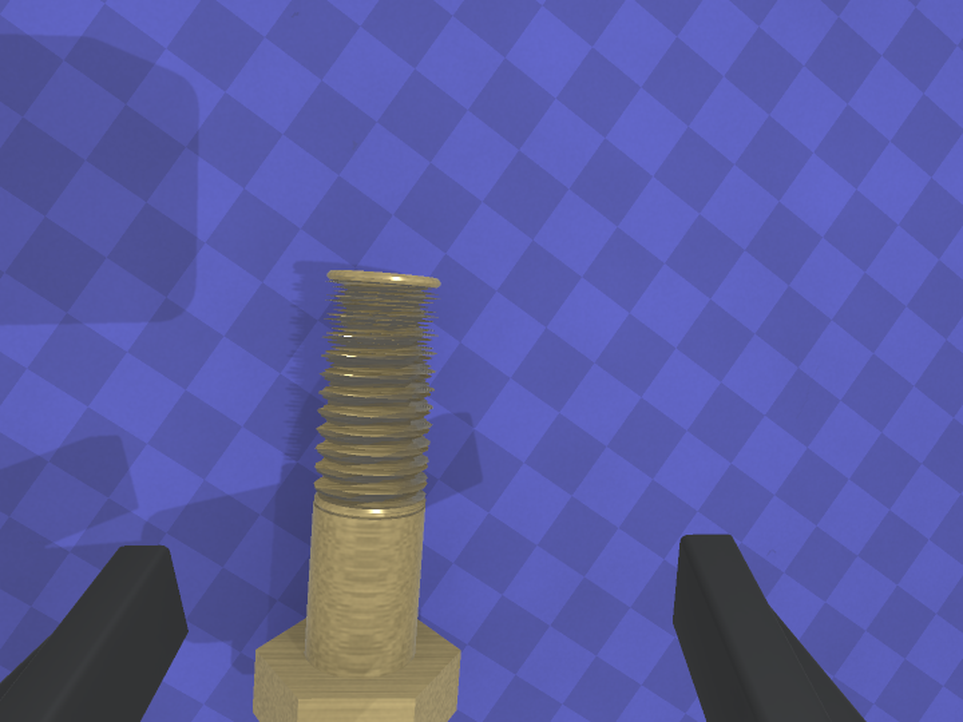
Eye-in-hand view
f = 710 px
Is the robot's tool lined up with the bolt at pixel (367, 528), allowing 3.3 centimetres of error? yes
Teleop question: on the wrist feed, do I drive up or down to aim at the surface at (626, 51)? up
Does the TCP fall short of the surface at (653, 324) after 3.4 centimetres along its heading? yes
aligned with the surface at (653, 324) within 2 centimetres? no
For alignment with the surface at (958, 336), is a left correction of the hand required? no
